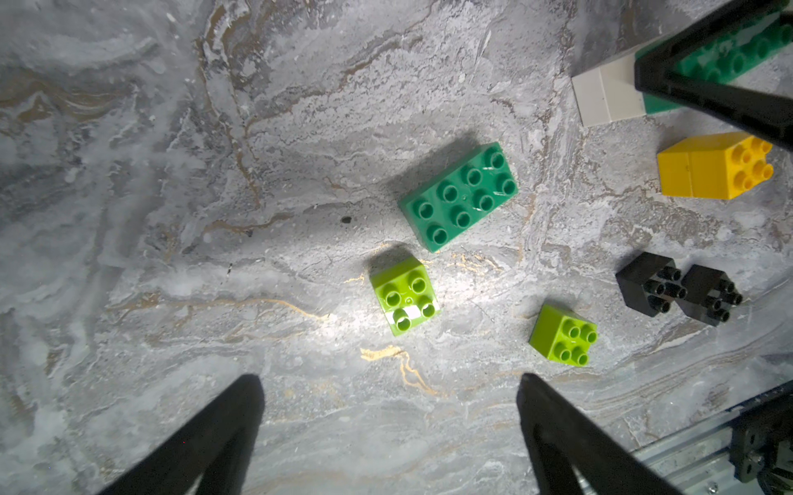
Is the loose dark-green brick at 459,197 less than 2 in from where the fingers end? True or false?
false
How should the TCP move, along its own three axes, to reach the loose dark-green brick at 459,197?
right: 1.4 in / up: 1.5 in / forward: 3.1 in
